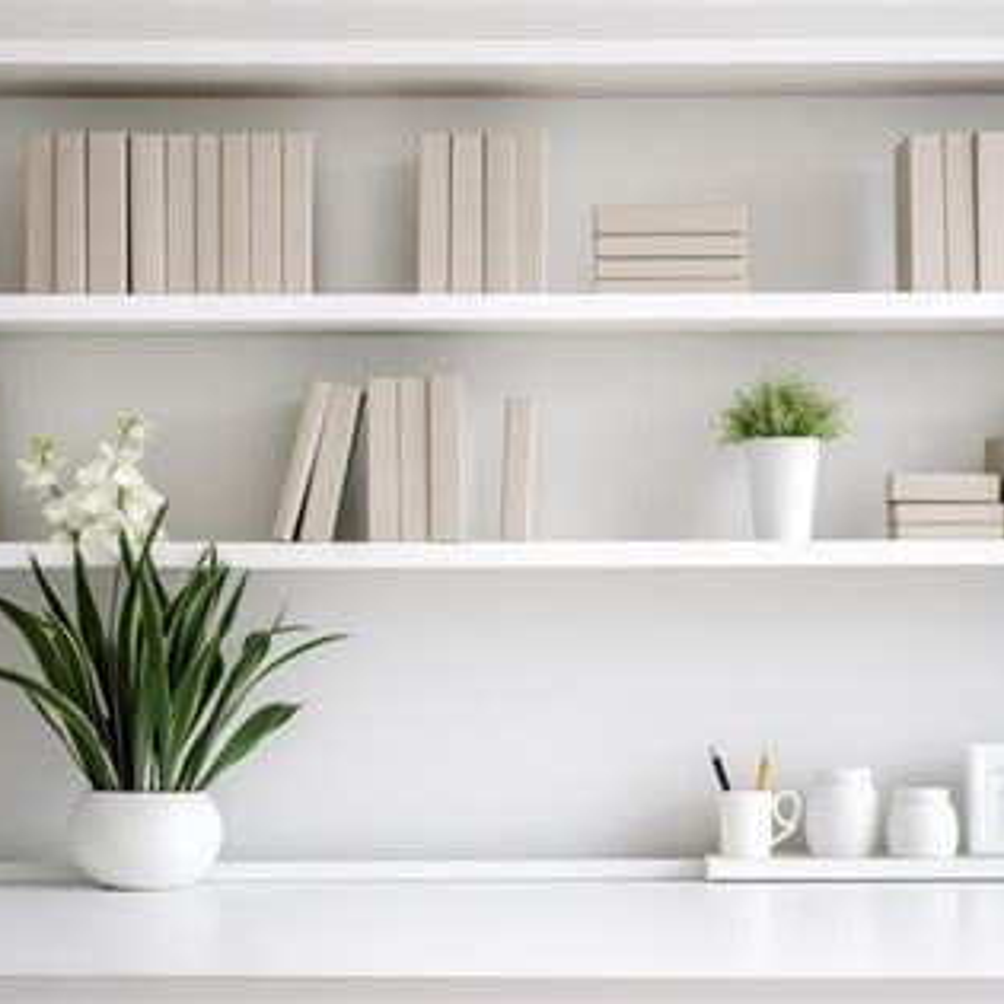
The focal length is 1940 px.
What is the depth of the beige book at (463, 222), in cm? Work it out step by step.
Opposite edges: (466, 132), (465, 292)
Physical size: about 22.6 cm
Size in the image = sqrt((466 - 465)^2 + (292 - 132)^2) = 160 px
Depth = focal length * physical size / size in the image = 1940 * 22.6 / 160 = 274.0 cm
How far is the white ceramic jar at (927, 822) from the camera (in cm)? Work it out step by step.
Opposite edges: (885, 822), (959, 822)
Physical size: about 10.5 cm
Size in the image = 959 - 885 = 74 px
Depth = focal length * physical size / size in the image = 1940 * 10.5 / 74 = 275.3 cm
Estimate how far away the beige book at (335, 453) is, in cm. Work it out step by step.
Opposite edges: (349, 385), (314, 542)
Physical size: about 22.8 cm
Size in the image = sqrt((349 - 314)^2 + (542 - 385)^2) = 161 px
Depth = focal length * physical size / size in the image = 1940 * 22.8 / 161 = 274.7 cm
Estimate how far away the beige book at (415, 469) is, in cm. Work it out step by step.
Opposite edges: (413, 377), (414, 541)
Physical size: about 23.1 cm
Size in the image = sqrt((414 - 413)^2 + (541 - 377)^2) = 164 px
Depth = focal length * physical size / size in the image = 1940 * 23.1 / 164 = 273.3 cm
